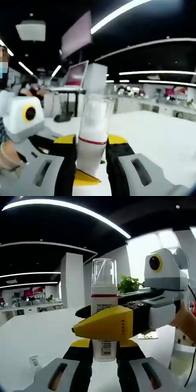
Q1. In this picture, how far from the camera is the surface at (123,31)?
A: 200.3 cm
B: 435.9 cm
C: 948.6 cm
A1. A: 200.3 cm

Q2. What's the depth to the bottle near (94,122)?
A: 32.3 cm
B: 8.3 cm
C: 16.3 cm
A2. B: 8.3 cm

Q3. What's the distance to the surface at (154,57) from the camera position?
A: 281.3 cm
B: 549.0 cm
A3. A: 281.3 cm

